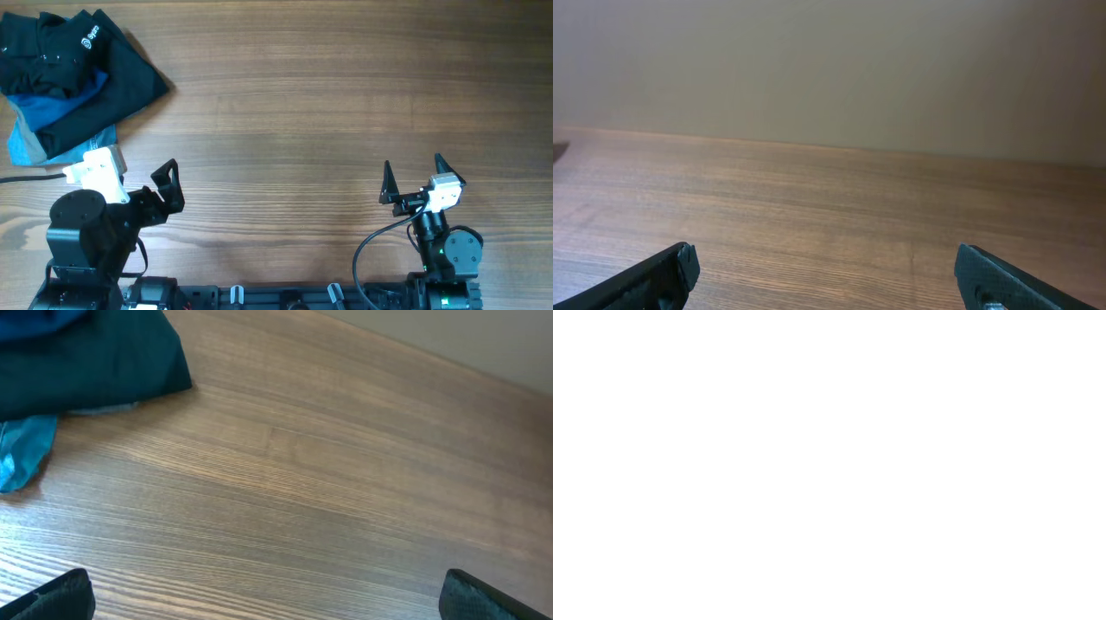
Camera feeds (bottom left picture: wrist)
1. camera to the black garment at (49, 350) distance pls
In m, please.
0.33
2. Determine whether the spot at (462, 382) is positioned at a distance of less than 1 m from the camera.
yes
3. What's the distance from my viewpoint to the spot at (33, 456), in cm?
35
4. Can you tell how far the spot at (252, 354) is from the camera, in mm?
538
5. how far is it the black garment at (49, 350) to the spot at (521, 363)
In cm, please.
78
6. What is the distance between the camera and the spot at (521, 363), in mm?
688
